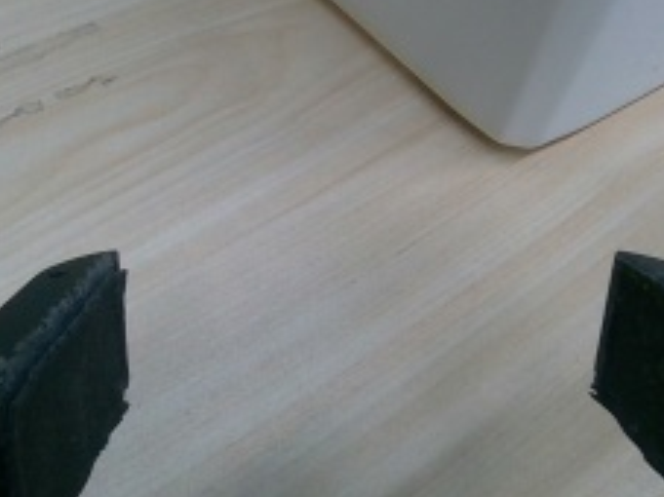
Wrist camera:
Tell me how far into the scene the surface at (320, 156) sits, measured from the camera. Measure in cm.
18.3 centimeters.

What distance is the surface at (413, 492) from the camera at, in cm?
13.3 centimeters.

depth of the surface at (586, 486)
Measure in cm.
13.6 centimeters.

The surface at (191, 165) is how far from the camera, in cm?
17.8 centimeters.

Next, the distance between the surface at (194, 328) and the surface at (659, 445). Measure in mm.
100 millimeters.

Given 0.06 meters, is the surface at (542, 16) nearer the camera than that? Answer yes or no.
No.

